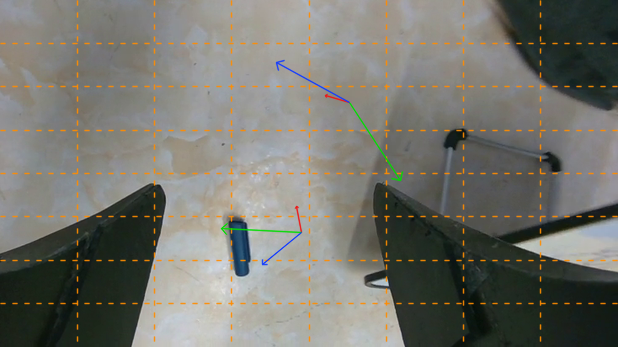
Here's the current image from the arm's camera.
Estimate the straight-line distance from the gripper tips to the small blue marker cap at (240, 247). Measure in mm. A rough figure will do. 127
